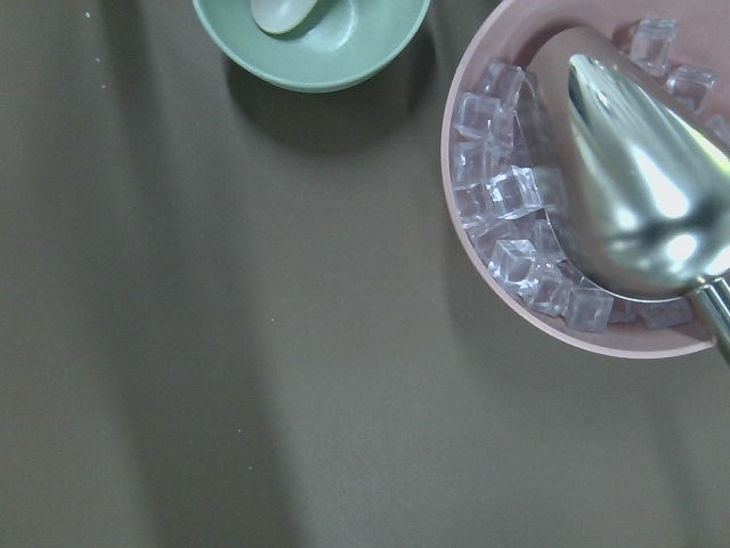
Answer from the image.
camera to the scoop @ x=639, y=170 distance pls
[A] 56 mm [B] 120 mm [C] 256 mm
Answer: C
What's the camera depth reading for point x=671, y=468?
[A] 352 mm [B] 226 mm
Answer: A
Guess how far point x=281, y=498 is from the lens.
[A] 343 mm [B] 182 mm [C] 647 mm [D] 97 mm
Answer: A
